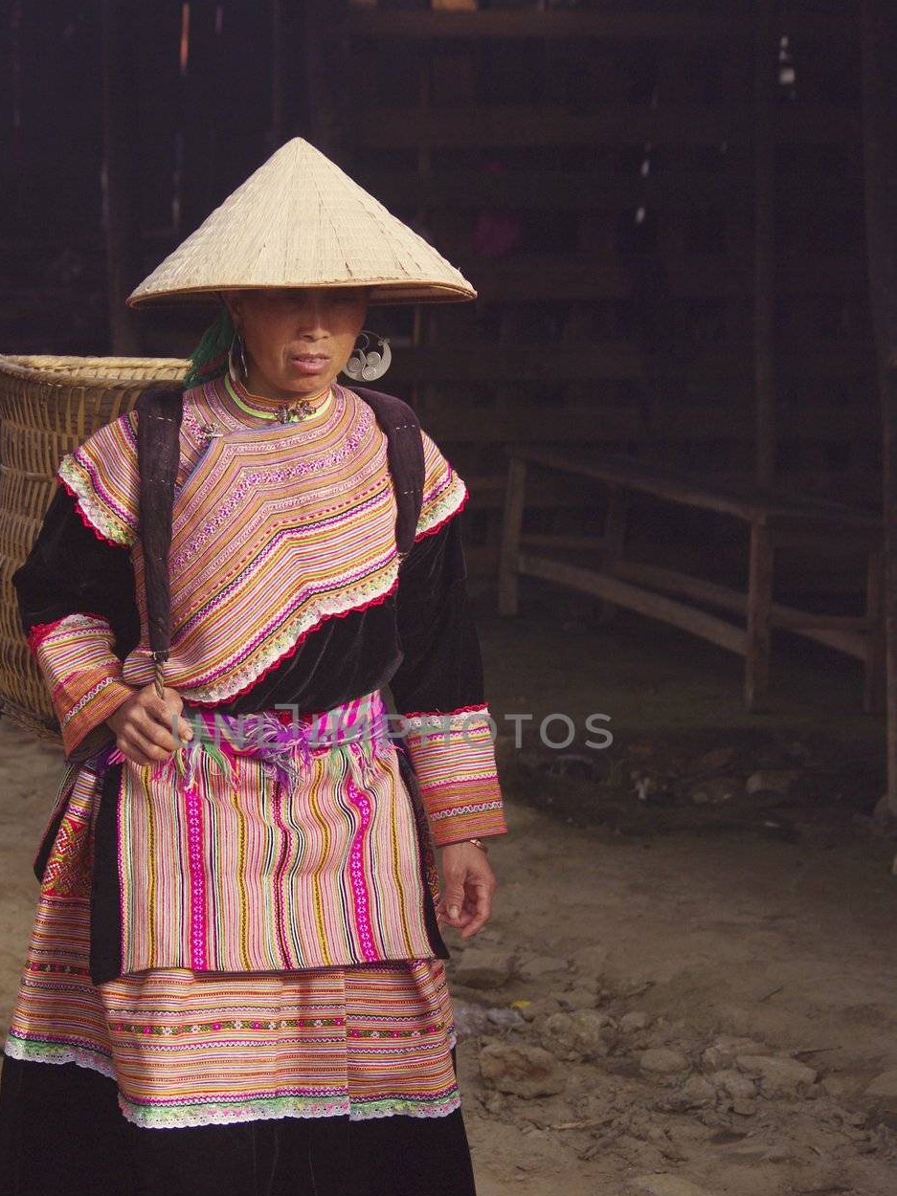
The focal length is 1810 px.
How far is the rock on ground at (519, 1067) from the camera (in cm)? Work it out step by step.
Endpoints: (479, 1070), (559, 1070)
True size ≈ 18.2 cm
Size in the image = 559 - 479 = 80 px
Distance = focal length * true size / size in the image = 1810 * 18.2 / 80 = 411.8 cm
